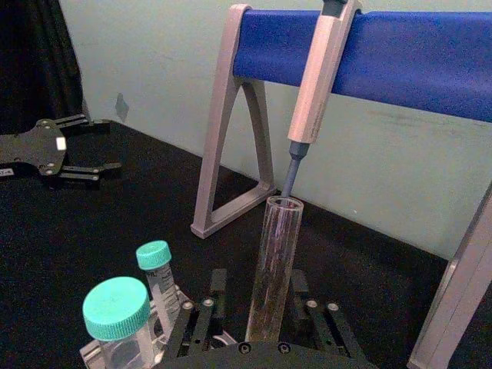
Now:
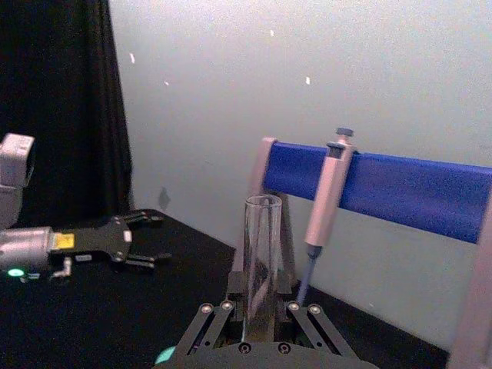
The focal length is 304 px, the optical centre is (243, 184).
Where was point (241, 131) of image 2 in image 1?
[204, 10]
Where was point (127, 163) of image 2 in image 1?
[73, 65]
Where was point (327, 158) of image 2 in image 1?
[320, 18]
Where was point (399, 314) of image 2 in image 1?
[385, 218]
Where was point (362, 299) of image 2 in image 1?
[346, 205]
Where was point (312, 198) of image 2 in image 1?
[297, 82]
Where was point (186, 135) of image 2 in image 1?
[137, 22]
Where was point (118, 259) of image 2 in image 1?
[49, 172]
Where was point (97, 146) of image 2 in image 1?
[29, 43]
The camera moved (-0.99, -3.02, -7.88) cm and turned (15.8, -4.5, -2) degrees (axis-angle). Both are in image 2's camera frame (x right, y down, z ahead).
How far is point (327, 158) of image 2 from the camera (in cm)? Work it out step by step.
Match in image 1: (320, 18)
Lens distortion: small
With the camera's turn undone = (320, 18) rotated by (-15.8, 4.5, 2) degrees = (341, 115)
Disparity in y = 115 - 158 = -43 px
Pixels from centre = 115 - 184 = -69 px
Depth = (focal length * move down - pixels from centre * move ahead) / disparity = (304 * (-3.02) - (-69) * (-7.88)) / (-43) = (-918.08 - 543.72) / (-43) = -1461.8 / (-43) = 34.0 cm
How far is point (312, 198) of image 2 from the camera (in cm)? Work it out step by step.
Match in image 1: (297, 82)
Lens distortion: small
With the camera's turn undone = (297, 82) rotated by (-15.8, 4.5, 2) degrees = (321, 171)
Disparity in y = 171 - 198 = -27 px
Pixels from centre = 171 - 184 = -13 px
Depth = (focal length * move down - pixels from centre * move ahead) / disparity = (304 * (-3.02) - (-13) * (-7.88)) / (-27) = (-918.08 - 102.44) / (-27) = -1020.52 / (-27) = 37.8 cm
